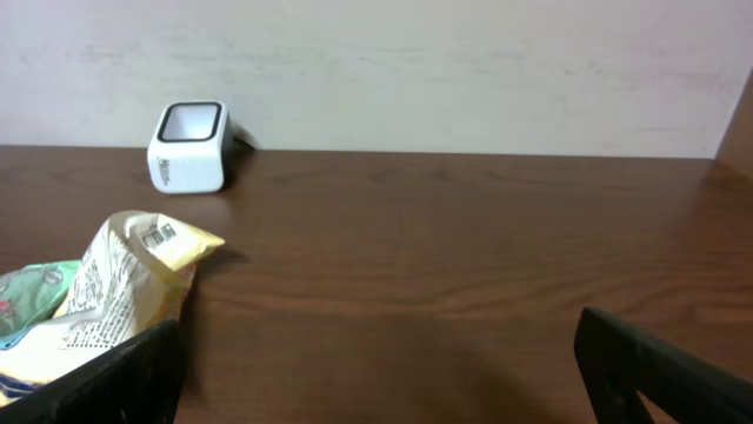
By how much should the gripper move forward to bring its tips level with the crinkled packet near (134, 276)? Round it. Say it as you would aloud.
Fourteen centimetres
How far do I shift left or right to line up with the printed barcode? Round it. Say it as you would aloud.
Left: eighteen centimetres
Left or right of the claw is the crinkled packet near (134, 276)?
Left
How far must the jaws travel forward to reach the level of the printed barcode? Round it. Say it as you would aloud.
Twenty-one centimetres
